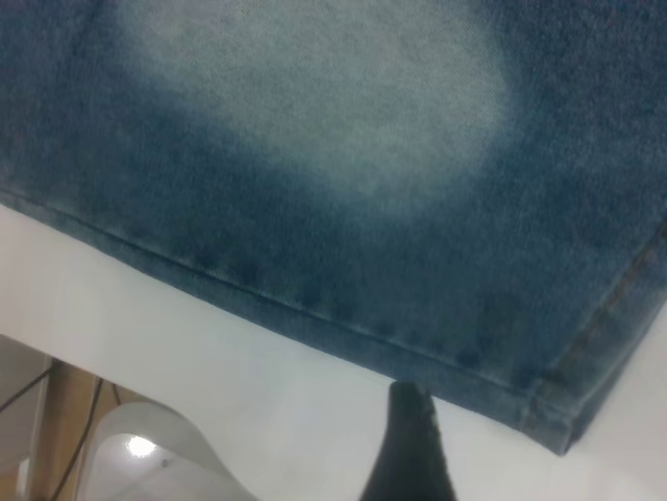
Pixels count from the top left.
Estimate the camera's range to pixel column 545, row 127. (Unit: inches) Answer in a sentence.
Looking through the camera, pixel column 545, row 127 is about 9.4 in away.

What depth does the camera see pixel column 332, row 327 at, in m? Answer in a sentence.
Along the camera's viewing axis, pixel column 332, row 327 is 0.271 m out.

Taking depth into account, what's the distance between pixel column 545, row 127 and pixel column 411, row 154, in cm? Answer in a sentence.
The 3D distance between pixel column 545, row 127 and pixel column 411, row 154 comes to 5.1 cm.

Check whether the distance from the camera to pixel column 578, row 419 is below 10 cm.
No

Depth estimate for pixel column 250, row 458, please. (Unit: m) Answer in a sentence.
From where the picture was taken, pixel column 250, row 458 is about 0.292 m away.

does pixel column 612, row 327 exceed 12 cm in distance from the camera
Yes

